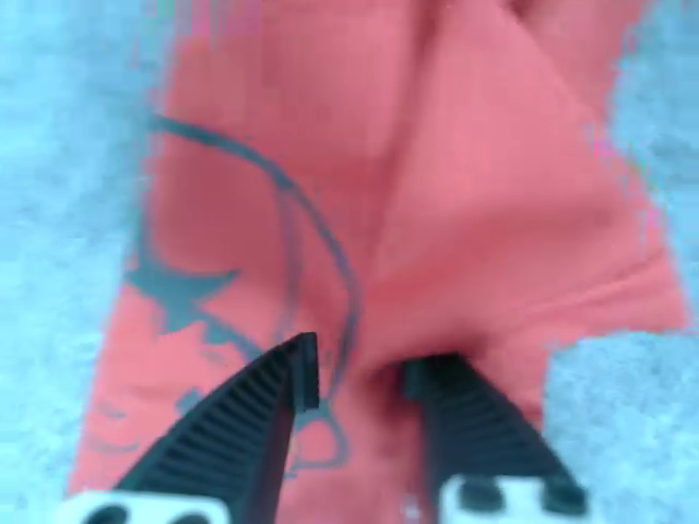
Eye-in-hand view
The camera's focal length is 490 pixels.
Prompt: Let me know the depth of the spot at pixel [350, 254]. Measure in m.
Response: Somewhere near 0.138 metres.

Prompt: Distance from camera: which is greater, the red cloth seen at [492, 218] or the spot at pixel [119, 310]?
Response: The spot at pixel [119, 310] is the more distant one.

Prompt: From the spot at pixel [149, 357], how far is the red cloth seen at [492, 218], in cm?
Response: Somewhere around 11.2 centimetres.

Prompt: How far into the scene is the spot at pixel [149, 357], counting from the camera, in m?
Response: Looks like 0.157 metres.

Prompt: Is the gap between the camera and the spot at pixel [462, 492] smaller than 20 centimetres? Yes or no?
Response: Yes

